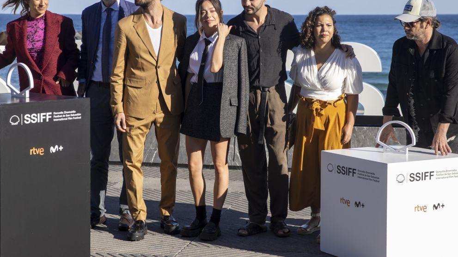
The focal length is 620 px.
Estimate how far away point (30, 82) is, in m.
3.867
